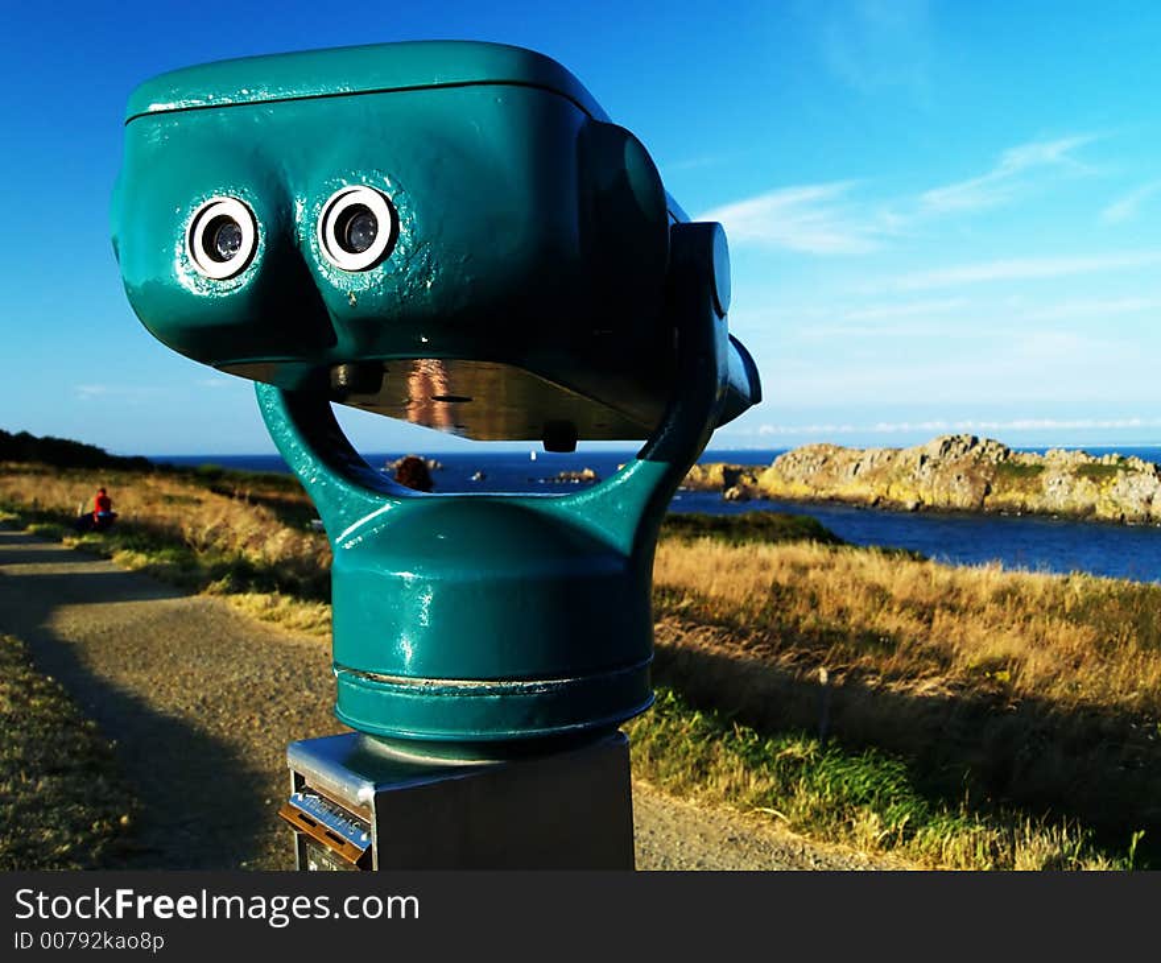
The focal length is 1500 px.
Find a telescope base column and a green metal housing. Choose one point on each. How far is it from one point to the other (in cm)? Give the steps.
Telescope base column: pixel (458, 806), depth ≈ 109.0 cm
Green metal housing: pixel (450, 348), depth ≈ 100.6 cm
Difference across the image ≈ 32.5 cm
Depth difference = 109.0 − 100.6 = 8.4 cm
Total distance = √(difference across the image² + depth difference²) = √(32.5² + 8.4²) = 33.6 cm
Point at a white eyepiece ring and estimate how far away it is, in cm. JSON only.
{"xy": [356, 228], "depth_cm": 98.8}
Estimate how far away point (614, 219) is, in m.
1.028
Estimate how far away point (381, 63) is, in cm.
99.8
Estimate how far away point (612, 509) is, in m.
1.148
